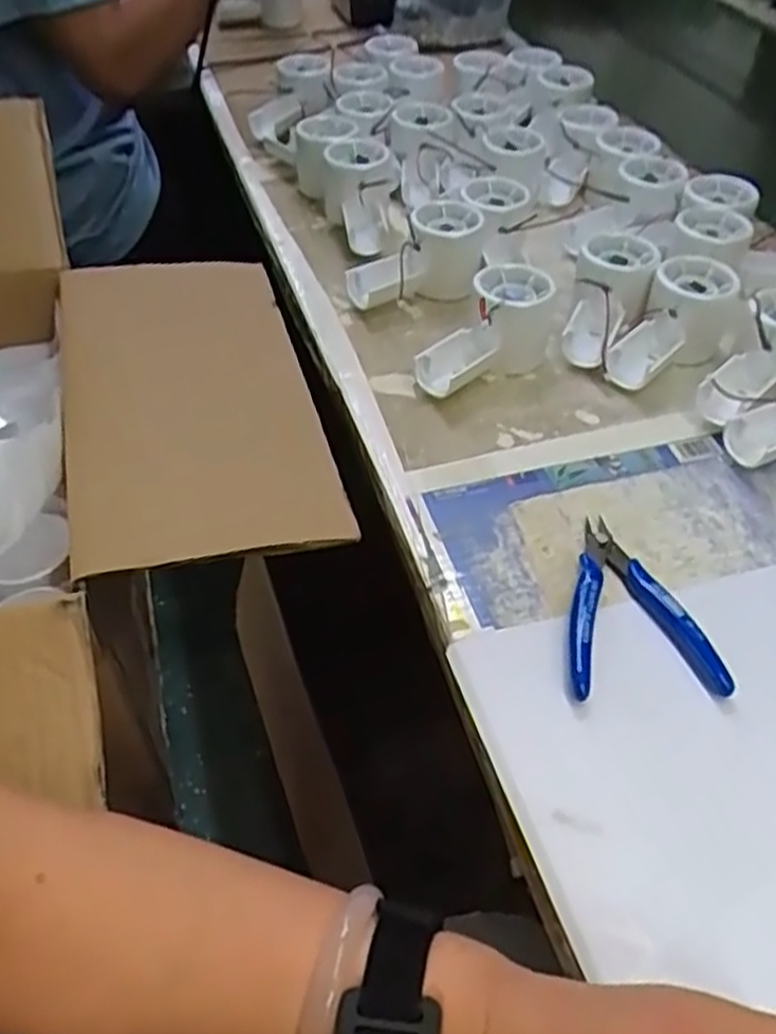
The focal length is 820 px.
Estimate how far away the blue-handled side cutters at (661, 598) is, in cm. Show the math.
Opposite edges: (586, 518), (585, 701)
Physical size ≈ 9.8 cm
Size in pixels = √((586 − 585)² + (701 − 518)²) = 183 px
Distance from the camera = focal length × physical size ÷ size in pixels = 820 × 9.8 ÷ 183 = 43.9 cm
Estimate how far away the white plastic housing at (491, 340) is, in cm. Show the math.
Opposite edges: (536, 267), (440, 398)
Physical size ≈ 11.3 cm
Size in pixels = √((536 − 440)² + (398 − 267)²) = 162 px
Distance from the camera = focal length × physical size ÷ size in pixels = 820 × 11.3 ÷ 162 = 57.2 cm
